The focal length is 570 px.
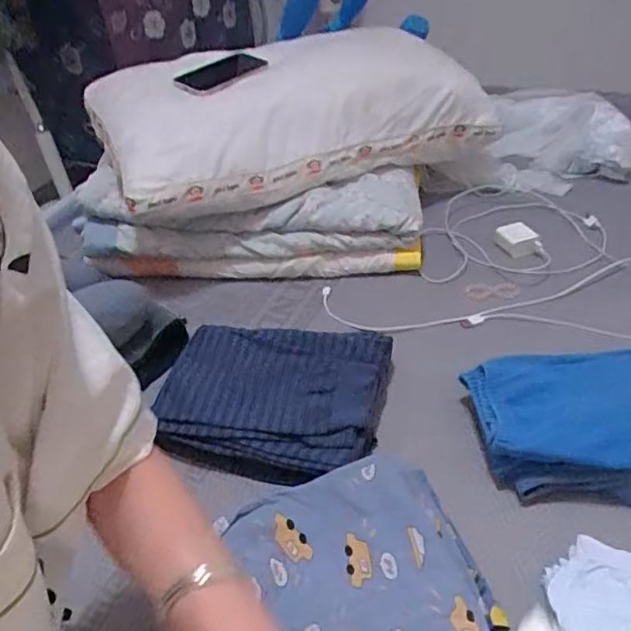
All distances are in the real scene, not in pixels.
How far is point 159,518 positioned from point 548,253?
754 millimetres

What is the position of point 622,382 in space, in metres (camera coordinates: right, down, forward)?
(0.350, 0.076, 0.649)

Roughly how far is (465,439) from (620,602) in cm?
34.8

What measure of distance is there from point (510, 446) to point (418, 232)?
15.53 inches

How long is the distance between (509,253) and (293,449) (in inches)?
20.54

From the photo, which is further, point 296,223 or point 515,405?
point 296,223

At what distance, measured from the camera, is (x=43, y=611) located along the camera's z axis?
333 millimetres

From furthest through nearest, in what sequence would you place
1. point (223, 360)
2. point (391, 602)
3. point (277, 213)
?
point (277, 213), point (223, 360), point (391, 602)

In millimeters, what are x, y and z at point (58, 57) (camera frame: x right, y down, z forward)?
(-850, -852, 1886)

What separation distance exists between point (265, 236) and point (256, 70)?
0.33 m

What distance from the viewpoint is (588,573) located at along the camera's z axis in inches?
20.00

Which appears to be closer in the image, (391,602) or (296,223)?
(391,602)

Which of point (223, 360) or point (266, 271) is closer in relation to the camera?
point (223, 360)

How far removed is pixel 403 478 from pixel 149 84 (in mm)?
782

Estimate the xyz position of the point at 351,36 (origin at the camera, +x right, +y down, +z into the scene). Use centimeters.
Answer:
(6.9, -53.7, 109.5)

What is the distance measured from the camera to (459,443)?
834mm

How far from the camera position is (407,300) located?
900 mm

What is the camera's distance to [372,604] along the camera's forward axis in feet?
1.51

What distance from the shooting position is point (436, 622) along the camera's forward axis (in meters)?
0.44

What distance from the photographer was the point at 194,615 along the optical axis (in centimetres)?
32.5

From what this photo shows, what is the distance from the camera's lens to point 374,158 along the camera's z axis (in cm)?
94.1

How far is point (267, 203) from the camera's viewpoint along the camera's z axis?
35.25 inches

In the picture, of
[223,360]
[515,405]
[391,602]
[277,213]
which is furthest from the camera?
[277,213]
